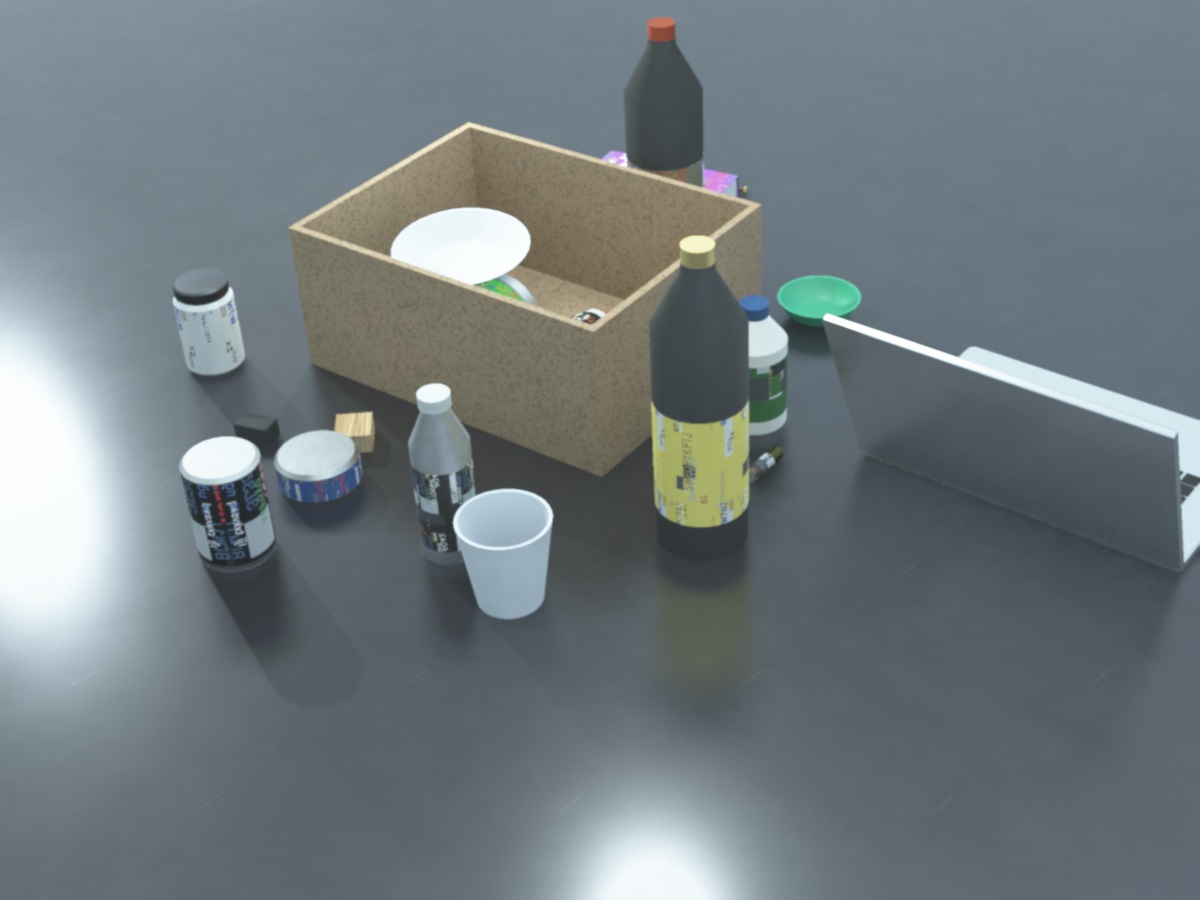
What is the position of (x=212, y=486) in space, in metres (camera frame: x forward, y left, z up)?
(1.609, 0.352, -0.033)

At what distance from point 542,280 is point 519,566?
0.615 meters

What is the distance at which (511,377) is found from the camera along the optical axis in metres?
1.776

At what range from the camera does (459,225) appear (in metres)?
1.963

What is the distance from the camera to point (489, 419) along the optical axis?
1831 mm

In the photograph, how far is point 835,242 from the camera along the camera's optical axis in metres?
2.138

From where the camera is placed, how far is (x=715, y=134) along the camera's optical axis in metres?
2.399

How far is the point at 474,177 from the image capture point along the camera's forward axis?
209.3 centimetres

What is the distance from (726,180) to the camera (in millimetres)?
2228

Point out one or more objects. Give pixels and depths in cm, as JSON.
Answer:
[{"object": "jar", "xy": [208, 322], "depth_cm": 191.2}, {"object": "block", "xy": [357, 429], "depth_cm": 182.1}]

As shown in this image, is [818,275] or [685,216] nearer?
[685,216]

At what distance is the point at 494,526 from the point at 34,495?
0.505 meters

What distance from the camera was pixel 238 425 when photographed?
6.037ft

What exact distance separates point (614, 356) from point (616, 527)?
16.6 cm

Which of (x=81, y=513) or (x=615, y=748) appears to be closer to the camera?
(x=615, y=748)

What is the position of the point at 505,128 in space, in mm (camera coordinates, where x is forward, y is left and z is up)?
(2445, 131, 444)

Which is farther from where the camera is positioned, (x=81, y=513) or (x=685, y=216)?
(x=685, y=216)

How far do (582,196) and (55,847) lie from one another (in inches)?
37.22
